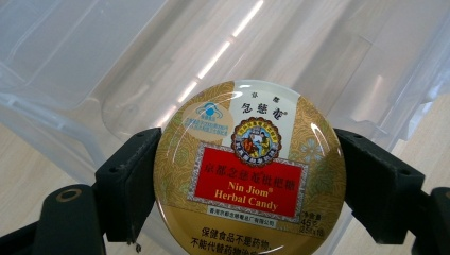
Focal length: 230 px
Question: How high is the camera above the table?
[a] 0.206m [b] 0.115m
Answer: [a] 0.206m

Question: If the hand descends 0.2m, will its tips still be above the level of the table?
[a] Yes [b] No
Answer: [b] No

